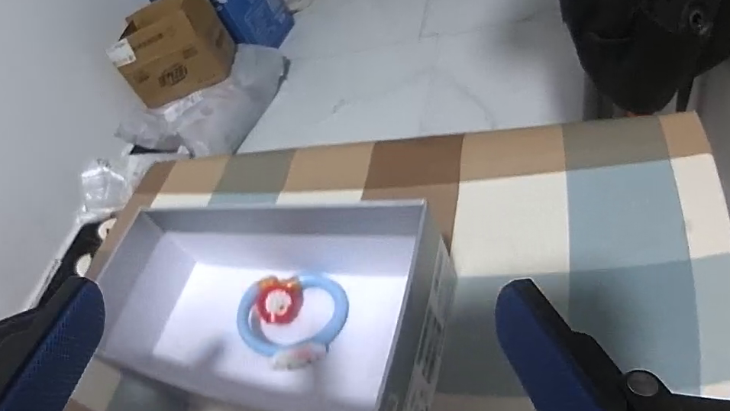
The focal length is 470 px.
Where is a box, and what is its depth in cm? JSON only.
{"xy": [172, 50], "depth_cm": 113.4}
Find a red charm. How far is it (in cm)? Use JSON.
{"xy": [279, 302], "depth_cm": 24.6}
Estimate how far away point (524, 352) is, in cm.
8.6
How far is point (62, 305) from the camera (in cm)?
8.4
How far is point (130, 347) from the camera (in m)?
0.257
